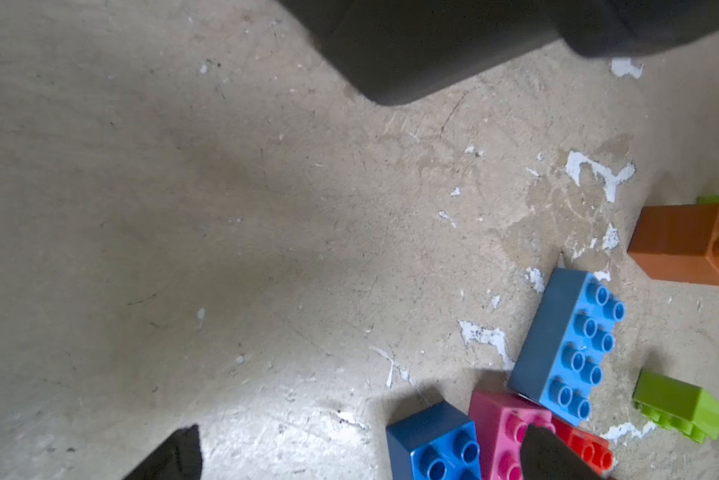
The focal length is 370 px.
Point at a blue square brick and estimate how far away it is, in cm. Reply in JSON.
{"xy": [434, 460], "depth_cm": 14.0}
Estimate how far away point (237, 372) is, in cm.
13.1
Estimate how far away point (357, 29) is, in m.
0.112
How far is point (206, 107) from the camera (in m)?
0.125
